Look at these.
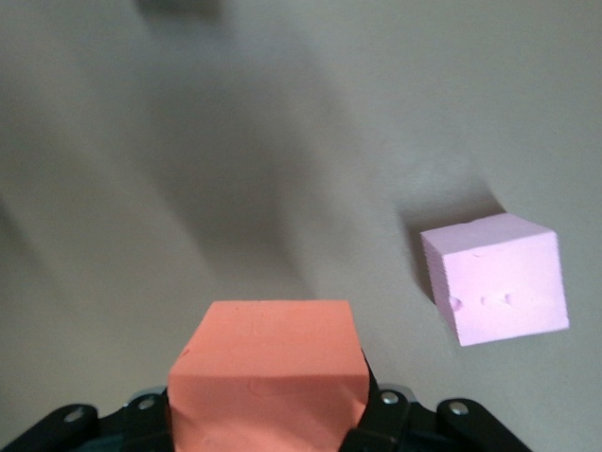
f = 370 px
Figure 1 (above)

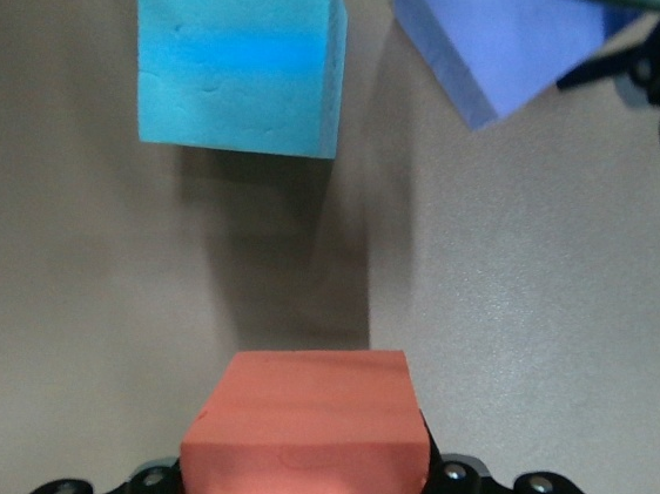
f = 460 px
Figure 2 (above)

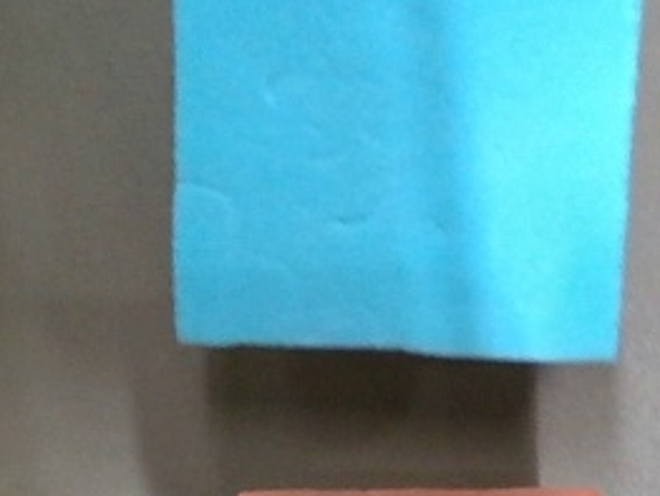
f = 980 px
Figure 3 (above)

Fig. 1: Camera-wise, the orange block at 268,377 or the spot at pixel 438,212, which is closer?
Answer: The orange block at 268,377 sits closer.
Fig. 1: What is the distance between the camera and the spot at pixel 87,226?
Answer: I'd say 29 centimetres.
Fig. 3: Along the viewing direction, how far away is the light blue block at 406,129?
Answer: The light blue block at 406,129 sits about 13 centimetres away.
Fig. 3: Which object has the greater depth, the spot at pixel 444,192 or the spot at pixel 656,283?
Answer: Farther: the spot at pixel 656,283
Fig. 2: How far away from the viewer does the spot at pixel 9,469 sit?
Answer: Roughly 26 centimetres.
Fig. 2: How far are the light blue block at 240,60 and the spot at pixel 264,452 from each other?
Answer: About 12 centimetres, straight-line.
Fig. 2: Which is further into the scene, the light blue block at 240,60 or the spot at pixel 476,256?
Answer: The spot at pixel 476,256 is further.
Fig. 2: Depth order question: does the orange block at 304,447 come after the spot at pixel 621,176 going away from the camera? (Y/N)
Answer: N
